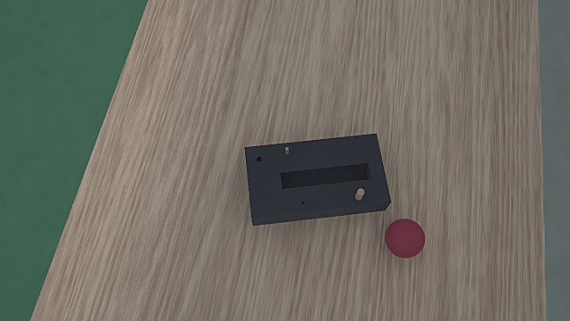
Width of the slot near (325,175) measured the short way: 1 in
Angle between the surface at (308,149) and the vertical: 90°
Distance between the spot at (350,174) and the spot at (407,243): 5 in
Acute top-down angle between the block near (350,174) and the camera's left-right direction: 7°
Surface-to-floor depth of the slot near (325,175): 1 in
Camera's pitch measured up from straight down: 23°
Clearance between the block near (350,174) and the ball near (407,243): 1 in
